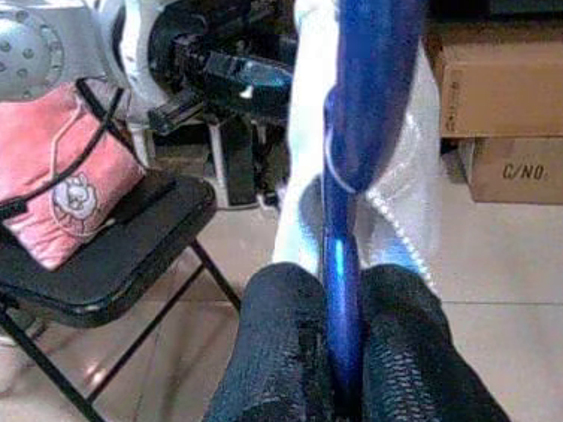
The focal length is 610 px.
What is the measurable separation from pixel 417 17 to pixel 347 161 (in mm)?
18

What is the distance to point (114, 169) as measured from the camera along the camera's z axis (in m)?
0.97

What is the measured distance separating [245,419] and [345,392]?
14 mm

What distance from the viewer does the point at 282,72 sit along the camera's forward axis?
0.848 feet

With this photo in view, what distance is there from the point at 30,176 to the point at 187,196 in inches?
9.71

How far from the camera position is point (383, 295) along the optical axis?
0.263ft

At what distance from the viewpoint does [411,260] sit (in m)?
0.11

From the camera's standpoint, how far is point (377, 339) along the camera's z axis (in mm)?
71

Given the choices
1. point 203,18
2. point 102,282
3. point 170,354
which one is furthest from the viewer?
point 170,354

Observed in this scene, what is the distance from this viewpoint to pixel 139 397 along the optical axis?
1.14 m

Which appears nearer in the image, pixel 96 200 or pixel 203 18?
pixel 203 18

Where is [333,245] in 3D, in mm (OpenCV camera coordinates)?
(7, 5, 82)

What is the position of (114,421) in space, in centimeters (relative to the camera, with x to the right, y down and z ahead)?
(-30.9, 38.9, 110.3)

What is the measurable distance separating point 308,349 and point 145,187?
3.216 ft

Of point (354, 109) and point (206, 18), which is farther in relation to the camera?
point (206, 18)

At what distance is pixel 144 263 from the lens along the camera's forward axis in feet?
3.00

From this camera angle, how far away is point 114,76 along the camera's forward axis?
34.4 cm

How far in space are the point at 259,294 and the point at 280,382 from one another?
0.02 metres

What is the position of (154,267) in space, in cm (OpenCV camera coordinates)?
(-19.4, 8.8, 92.6)

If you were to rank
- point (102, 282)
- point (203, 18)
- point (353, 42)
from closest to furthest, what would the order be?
point (353, 42) → point (203, 18) → point (102, 282)

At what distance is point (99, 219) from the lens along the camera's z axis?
0.95 meters

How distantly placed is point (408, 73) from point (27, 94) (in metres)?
0.33

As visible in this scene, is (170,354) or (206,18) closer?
(206,18)
